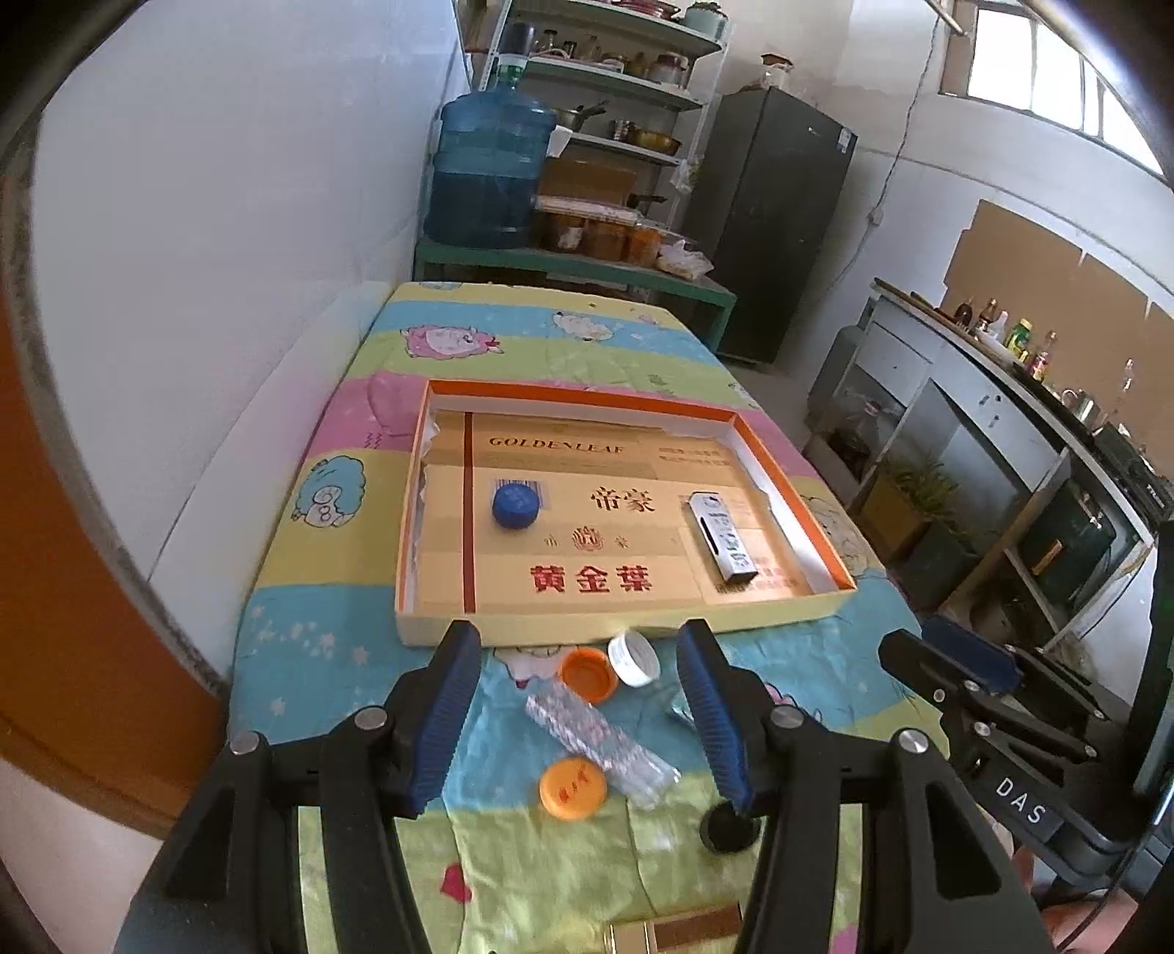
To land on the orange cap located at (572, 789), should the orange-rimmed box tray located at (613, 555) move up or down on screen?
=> Down.
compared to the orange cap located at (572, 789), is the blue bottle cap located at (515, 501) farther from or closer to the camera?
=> Farther.
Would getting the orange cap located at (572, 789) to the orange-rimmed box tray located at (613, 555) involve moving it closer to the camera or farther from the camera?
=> Farther.
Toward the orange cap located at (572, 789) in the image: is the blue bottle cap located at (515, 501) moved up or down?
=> Down.
